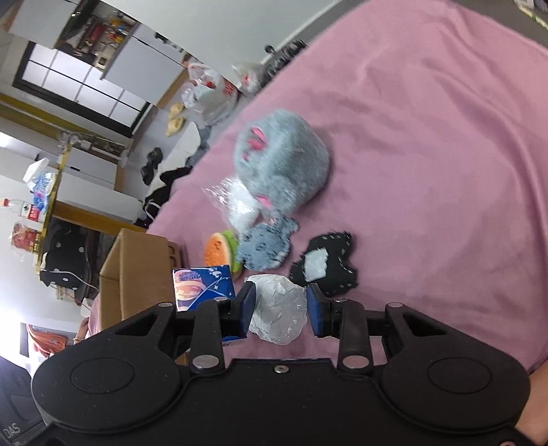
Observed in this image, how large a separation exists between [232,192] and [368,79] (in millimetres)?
188

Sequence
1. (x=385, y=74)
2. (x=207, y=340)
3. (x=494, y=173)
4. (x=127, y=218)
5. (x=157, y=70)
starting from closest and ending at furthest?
1. (x=207, y=340)
2. (x=494, y=173)
3. (x=385, y=74)
4. (x=127, y=218)
5. (x=157, y=70)

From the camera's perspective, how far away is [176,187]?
46.89 inches

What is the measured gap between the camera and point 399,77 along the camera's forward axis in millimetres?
192

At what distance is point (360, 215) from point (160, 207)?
49.20 inches

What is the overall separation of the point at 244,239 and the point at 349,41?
0.274 metres

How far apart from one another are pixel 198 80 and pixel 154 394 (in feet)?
4.571

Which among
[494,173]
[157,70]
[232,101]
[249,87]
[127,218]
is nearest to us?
[494,173]

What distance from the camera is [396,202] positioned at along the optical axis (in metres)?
0.181

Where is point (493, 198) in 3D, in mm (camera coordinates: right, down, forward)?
(144, -19, 129)

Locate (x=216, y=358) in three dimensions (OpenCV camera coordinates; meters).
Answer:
(-0.017, 0.034, 0.058)

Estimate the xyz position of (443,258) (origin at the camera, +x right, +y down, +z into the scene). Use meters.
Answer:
(0.109, 0.021, 0.146)

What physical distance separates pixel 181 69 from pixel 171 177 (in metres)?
1.379

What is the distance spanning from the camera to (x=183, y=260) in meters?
0.363

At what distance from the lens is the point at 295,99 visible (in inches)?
11.19

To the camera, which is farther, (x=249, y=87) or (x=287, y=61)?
(x=249, y=87)

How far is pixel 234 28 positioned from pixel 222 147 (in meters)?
0.991

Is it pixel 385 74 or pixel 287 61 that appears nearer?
pixel 385 74

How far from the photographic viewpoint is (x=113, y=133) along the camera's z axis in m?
2.445

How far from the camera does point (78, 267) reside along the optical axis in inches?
42.45

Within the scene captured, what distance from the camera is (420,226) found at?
0.536 ft

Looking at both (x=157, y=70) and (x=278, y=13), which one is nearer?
(x=278, y=13)

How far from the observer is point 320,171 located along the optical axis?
0.221m
